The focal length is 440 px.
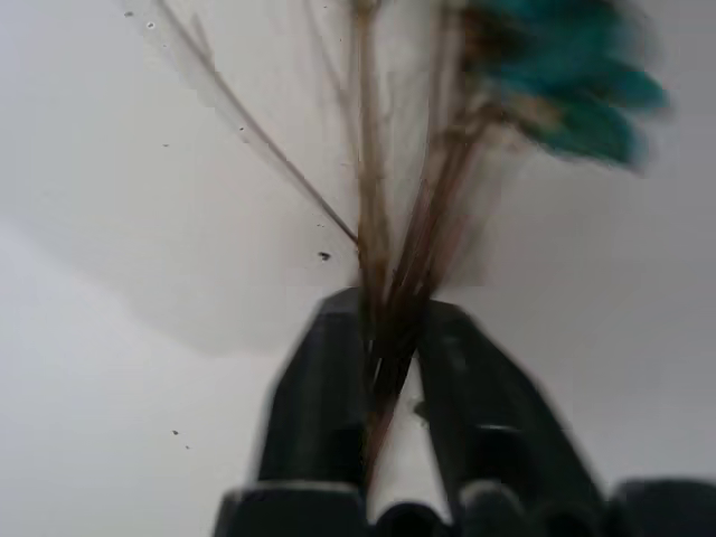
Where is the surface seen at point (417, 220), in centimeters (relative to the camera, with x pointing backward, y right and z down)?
(-9.7, 1.4, -1.0)

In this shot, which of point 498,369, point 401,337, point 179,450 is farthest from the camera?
point 179,450

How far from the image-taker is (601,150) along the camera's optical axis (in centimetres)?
8.3

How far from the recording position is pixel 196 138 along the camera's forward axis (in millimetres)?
109

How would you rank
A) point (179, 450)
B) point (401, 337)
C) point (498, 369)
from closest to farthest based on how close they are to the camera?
point (498, 369) < point (401, 337) < point (179, 450)

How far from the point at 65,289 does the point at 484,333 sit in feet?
0.36

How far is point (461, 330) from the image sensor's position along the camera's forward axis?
82 millimetres

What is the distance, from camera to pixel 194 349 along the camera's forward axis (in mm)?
124

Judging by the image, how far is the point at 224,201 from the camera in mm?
113

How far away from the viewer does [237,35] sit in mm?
103

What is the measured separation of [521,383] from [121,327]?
10.5 centimetres

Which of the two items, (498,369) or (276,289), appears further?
(276,289)

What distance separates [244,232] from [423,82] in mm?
57

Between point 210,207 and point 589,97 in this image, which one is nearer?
point 589,97

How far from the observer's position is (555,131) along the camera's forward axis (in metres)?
0.08

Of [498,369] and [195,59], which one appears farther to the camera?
[195,59]

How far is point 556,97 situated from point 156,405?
0.423 ft

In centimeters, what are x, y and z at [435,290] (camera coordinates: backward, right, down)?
(-10.1, 1.9, 0.5)

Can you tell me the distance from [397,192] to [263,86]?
42 millimetres

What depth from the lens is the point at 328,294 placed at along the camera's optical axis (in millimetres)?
115

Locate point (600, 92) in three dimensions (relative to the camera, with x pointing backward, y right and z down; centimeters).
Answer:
(-8.1, 4.6, -3.3)

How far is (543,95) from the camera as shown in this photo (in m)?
0.08
